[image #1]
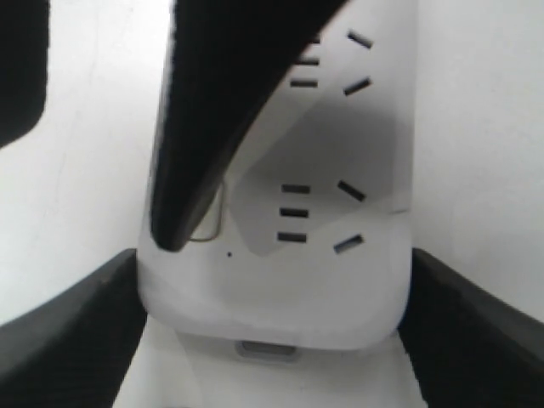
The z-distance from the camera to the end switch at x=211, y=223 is 0.108 m.
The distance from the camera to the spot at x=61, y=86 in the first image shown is 0.156 m.
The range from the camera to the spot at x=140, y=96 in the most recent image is 0.151 m.
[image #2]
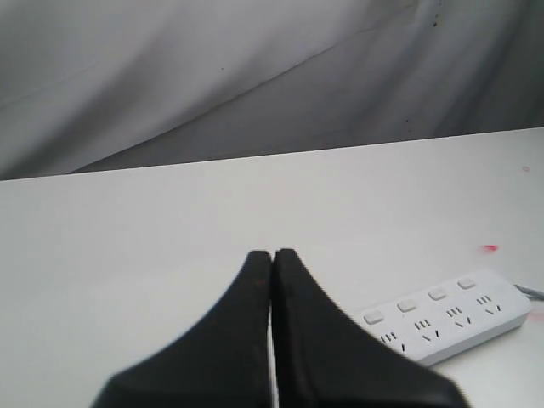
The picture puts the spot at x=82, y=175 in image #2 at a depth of 0.669 m.
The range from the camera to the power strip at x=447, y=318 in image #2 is 0.437 m.
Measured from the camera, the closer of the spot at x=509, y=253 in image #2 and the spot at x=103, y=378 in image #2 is the spot at x=103, y=378 in image #2.
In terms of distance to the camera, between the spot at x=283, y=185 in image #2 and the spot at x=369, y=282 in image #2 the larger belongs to the spot at x=283, y=185 in image #2.
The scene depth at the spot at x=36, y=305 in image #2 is 0.468 m.
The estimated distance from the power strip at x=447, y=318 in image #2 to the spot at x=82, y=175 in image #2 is 0.556 m.
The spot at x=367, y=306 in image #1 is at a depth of 0.099 m.
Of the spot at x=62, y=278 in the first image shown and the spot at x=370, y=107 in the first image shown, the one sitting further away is the spot at x=62, y=278 in the first image shown.
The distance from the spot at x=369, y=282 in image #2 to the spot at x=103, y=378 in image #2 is 0.308 m.
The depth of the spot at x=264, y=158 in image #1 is 0.110 m.
